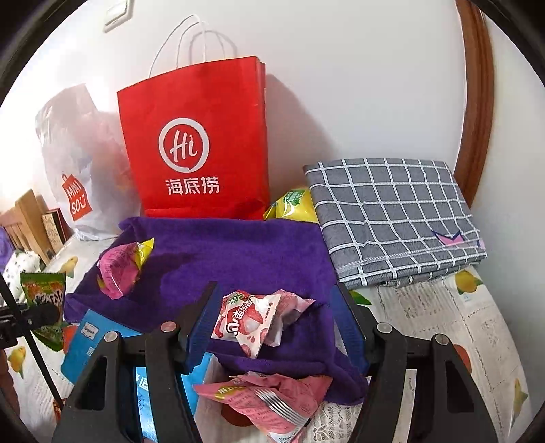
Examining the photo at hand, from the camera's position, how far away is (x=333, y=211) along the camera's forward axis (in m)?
0.29

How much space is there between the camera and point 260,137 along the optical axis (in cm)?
26.1

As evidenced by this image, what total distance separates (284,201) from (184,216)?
0.551 ft

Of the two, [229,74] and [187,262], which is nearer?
[229,74]

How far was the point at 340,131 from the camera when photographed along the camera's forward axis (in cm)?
34.6

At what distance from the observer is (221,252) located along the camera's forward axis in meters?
0.30

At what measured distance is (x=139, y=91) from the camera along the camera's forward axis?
20.3 cm

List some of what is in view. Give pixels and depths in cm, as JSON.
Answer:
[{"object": "folded grey checked cloth", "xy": [392, 218], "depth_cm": 29.3}, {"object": "purple towel", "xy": [232, 259], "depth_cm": 28.9}, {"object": "yellow-green packet", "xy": [293, 204], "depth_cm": 32.5}, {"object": "pink-and-yellow packet", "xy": [121, 269], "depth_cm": 20.3}, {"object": "pink packet", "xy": [269, 402], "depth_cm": 9.7}, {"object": "strawberry snack packet", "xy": [249, 320], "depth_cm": 18.1}]

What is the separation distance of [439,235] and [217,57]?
19.27 inches

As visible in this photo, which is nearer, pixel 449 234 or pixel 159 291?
pixel 159 291

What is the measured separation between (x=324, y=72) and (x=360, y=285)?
0.34m

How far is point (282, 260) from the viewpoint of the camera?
28.2 cm

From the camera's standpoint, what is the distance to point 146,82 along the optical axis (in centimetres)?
19.7

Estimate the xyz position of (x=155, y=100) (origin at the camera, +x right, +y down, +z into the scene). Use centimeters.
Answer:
(-17.0, -18.4, 21.5)

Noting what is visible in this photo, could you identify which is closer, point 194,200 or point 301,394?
point 301,394

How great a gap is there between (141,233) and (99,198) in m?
0.11

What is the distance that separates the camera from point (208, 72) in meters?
0.20

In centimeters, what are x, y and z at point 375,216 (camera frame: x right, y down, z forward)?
(15.0, -2.4, 29.4)
